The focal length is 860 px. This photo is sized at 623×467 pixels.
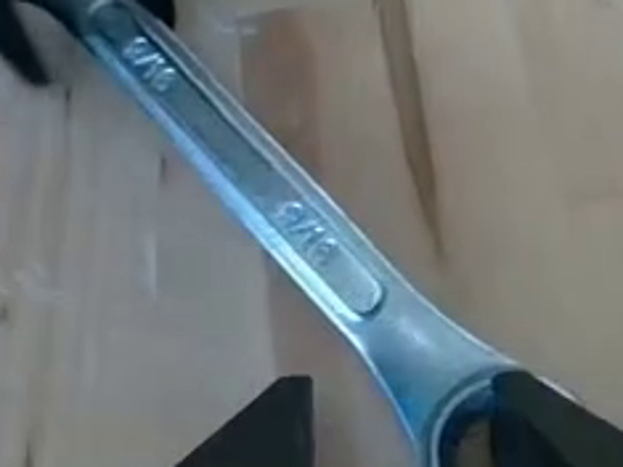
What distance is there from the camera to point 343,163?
108mm

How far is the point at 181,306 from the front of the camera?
4.19 inches

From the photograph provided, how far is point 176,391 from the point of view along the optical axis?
0.104m

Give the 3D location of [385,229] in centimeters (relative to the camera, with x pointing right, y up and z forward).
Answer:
(0.9, 0.0, 10.5)

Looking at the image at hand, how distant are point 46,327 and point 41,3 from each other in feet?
0.151

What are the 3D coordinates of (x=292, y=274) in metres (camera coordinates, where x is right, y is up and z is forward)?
(-0.002, -0.005, 0.105)

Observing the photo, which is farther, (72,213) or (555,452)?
(72,213)

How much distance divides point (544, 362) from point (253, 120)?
4.7cm

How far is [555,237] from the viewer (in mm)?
101

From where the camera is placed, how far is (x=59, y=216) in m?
0.112

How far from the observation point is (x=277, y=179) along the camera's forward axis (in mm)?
109

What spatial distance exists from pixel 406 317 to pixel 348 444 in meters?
0.016

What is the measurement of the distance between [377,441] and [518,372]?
19 millimetres

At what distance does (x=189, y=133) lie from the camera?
0.370 feet

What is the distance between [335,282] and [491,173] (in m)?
0.023

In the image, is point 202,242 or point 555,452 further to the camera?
point 202,242

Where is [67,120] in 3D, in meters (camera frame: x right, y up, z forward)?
(-0.033, 0.015, 0.116)

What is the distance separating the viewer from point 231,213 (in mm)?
109

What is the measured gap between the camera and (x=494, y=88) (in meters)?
0.108

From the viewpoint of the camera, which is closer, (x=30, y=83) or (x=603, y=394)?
(x=603, y=394)

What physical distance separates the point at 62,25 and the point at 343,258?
0.053 meters
